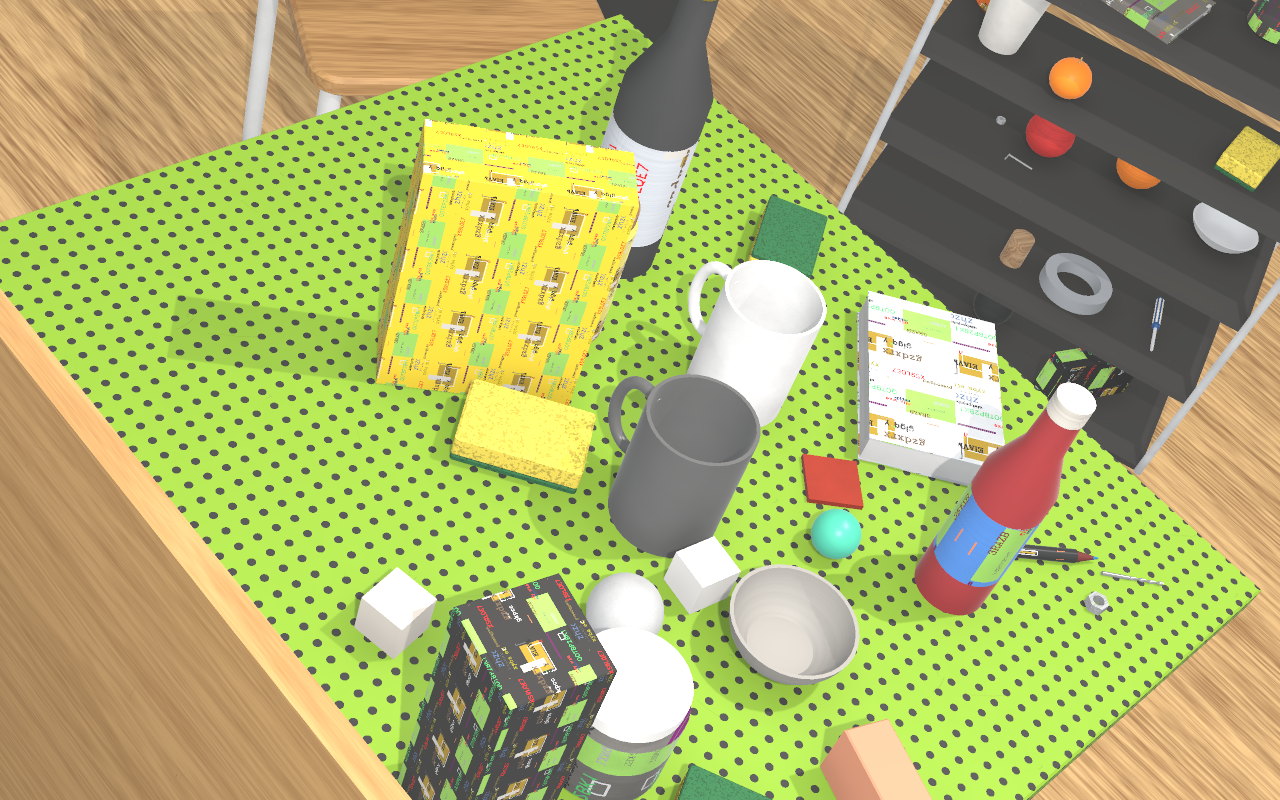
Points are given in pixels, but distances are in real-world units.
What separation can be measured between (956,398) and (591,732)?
0.528 meters

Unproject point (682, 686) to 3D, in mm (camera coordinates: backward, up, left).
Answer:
(-1124, -189, -28)

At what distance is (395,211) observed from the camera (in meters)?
1.487

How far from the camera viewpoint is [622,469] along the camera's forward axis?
1301mm

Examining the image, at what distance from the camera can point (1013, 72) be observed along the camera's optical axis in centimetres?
249.1

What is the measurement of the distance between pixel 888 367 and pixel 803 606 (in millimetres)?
274

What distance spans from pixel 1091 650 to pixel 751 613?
291mm

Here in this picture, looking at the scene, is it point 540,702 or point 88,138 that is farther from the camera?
point 88,138

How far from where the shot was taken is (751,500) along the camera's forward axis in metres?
1.376

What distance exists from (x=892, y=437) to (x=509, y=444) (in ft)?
1.086

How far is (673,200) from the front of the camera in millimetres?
1459

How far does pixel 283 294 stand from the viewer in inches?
54.69

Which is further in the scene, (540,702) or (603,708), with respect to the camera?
(603,708)

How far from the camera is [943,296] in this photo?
2.898m

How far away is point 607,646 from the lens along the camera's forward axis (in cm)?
113.0

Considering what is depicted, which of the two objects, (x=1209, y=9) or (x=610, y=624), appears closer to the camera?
(x=610, y=624)

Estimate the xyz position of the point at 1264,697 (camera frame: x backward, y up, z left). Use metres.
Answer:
(-2.506, -0.437, -0.917)
